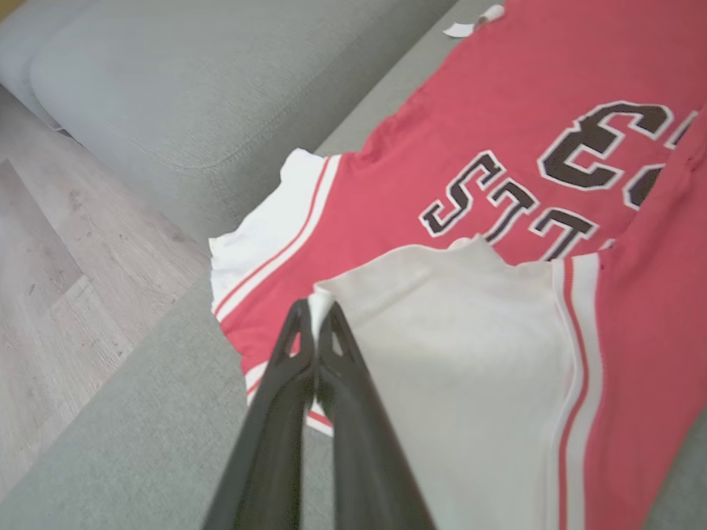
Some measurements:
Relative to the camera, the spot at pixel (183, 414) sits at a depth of 21.7 centimeters.
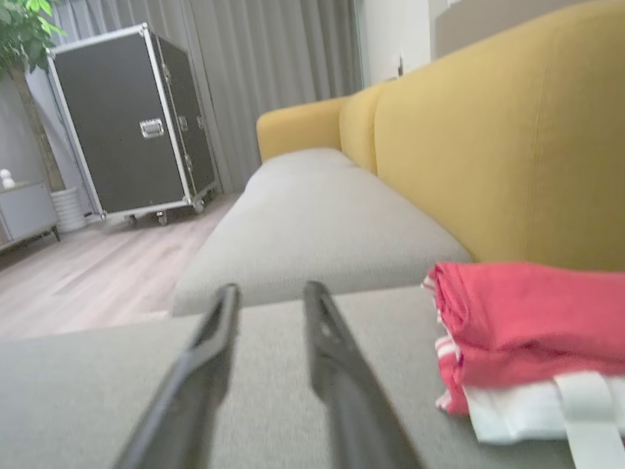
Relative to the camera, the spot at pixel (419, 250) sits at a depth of 66.2 centimeters.
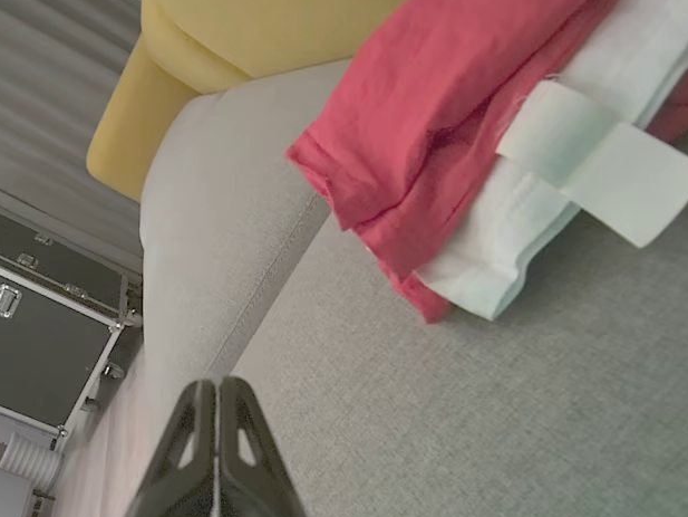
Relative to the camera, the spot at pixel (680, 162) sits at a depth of 17.7 centimeters.
